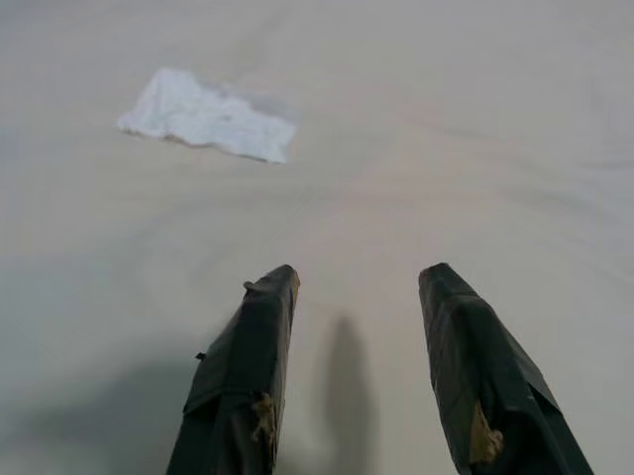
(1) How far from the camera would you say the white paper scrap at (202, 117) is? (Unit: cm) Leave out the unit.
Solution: 22.9
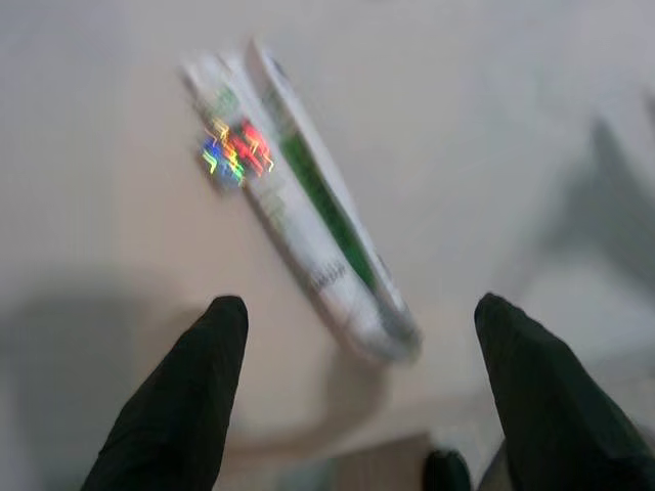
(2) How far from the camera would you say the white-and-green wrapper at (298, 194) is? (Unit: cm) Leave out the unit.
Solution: 15.4
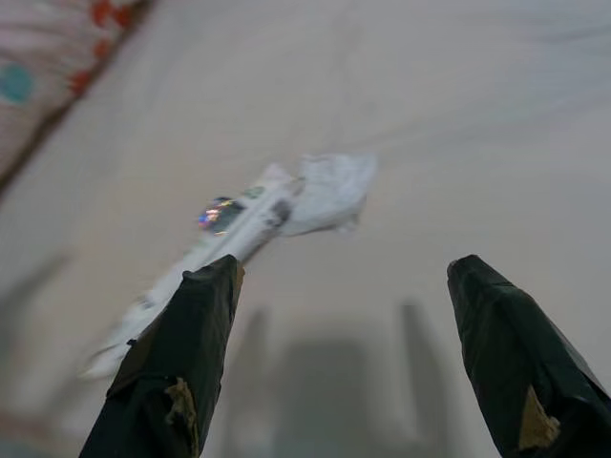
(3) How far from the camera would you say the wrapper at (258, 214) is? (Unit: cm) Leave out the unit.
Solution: 22.4
